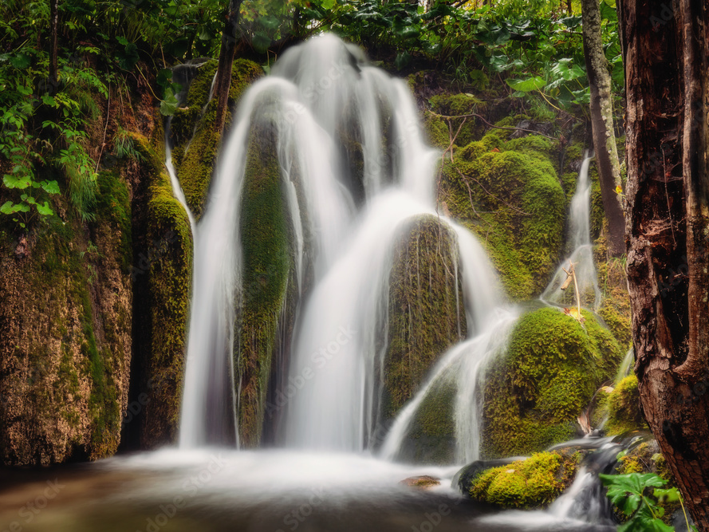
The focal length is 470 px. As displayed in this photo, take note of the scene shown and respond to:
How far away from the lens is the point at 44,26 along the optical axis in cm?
602

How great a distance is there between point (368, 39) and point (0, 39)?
697 cm

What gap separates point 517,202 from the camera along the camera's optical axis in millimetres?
7832

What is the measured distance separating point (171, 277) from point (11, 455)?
2.54 metres

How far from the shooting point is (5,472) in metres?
4.71

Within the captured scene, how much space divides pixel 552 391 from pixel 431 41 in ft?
23.9

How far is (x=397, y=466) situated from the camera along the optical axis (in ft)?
16.9

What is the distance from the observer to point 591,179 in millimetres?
7612

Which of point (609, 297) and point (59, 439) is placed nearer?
point (59, 439)

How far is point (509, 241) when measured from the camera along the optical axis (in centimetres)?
754

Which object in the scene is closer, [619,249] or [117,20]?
[619,249]

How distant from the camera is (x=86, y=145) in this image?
19.9 feet

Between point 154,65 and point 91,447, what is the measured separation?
574cm

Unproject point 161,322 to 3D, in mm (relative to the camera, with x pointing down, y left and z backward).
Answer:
(736, 2511, -6132)

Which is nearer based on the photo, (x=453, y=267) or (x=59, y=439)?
(x=59, y=439)

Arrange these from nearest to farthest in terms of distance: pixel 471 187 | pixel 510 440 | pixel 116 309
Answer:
1. pixel 510 440
2. pixel 116 309
3. pixel 471 187

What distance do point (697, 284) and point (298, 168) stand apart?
6.56m

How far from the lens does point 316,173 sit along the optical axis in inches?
310

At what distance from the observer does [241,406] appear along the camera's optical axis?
19.2ft

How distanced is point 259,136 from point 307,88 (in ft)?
8.01

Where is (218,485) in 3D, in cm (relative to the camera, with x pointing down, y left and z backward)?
(212, 131, -456)

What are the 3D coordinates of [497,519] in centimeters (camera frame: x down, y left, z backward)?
(196, -110, -368)

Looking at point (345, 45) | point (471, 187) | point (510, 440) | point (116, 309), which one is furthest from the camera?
point (345, 45)
